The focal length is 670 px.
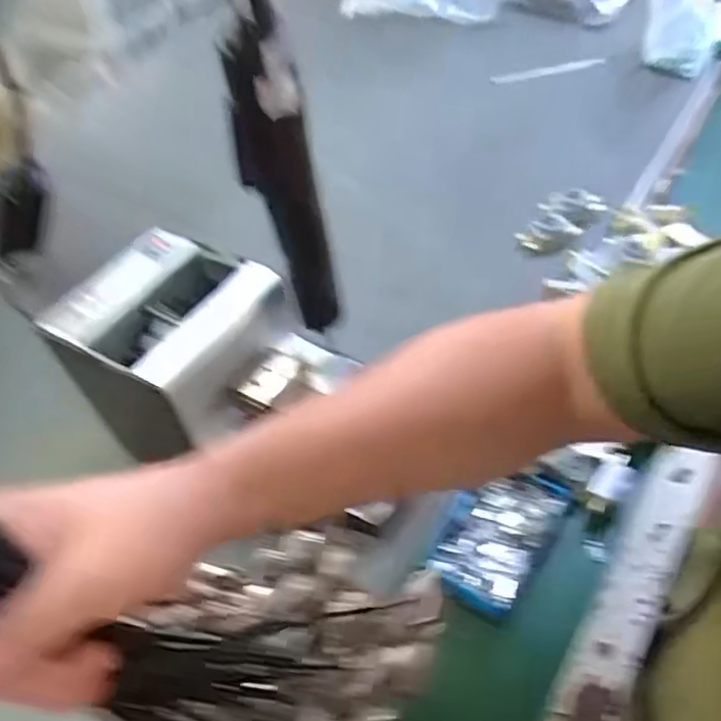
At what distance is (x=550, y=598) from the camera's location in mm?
461

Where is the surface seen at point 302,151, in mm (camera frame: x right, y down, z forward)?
(-32, -117, 406)

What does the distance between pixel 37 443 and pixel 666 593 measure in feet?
2.341

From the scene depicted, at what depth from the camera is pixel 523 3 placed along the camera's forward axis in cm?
101.4

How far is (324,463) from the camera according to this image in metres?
0.301

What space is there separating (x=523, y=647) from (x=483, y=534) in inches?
3.43

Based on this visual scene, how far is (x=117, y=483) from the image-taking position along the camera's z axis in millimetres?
261

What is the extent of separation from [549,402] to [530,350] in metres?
0.030

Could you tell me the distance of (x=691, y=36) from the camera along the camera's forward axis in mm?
972

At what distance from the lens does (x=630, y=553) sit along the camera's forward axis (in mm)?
481

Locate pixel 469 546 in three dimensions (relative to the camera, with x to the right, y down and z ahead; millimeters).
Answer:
(84, 145, 489)

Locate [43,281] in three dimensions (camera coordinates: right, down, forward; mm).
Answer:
(-345, -79, 757)

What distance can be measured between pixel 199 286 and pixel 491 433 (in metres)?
0.269

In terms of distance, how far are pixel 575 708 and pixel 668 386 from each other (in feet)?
0.780

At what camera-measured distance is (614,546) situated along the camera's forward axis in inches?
19.16

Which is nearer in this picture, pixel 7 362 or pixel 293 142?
pixel 293 142

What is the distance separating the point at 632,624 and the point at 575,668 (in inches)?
2.09

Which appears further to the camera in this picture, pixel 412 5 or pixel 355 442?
pixel 412 5

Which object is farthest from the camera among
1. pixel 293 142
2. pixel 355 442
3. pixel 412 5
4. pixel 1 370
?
pixel 412 5

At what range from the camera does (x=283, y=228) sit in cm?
43.1

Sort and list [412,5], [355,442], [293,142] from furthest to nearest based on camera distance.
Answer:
1. [412,5]
2. [293,142]
3. [355,442]

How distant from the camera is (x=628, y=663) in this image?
42.7 cm

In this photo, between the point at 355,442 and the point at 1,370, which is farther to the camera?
the point at 1,370
